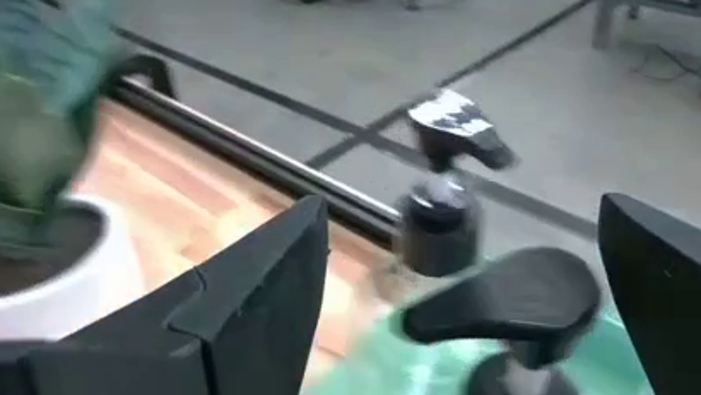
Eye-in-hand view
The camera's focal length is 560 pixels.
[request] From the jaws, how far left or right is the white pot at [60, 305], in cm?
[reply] left: 20
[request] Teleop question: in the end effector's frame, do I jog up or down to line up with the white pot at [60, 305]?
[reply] down
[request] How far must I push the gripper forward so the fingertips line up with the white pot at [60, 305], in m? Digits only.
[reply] 0.15
